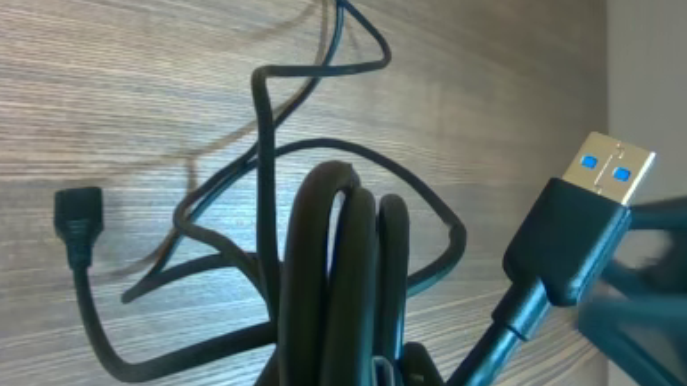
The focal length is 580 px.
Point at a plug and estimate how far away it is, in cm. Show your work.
Location: (79, 226)
Edge pixels: (78, 189), (78, 271)
Apparent span = 271 - 189 = 82 px
Real span ≈ 4.5 cm
Depth = focal length × real span / apparent span = 580 × 4.5 / 82 = 31.8 cm
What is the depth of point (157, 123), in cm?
34.8
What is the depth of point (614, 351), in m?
0.214
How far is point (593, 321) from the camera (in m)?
0.212
